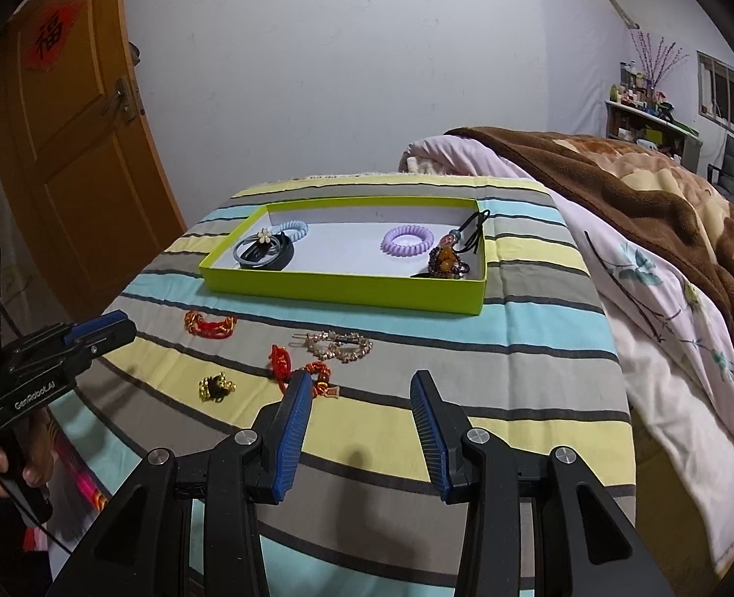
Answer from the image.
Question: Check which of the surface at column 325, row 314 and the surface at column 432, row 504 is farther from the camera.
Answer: My answer is the surface at column 325, row 314.

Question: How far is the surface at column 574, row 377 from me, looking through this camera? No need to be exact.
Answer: Estimated at 7 inches.

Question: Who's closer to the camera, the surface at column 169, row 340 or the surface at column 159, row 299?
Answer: The closer one is the surface at column 169, row 340.

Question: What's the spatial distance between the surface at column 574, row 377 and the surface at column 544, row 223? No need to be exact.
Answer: They're about 9 inches apart.

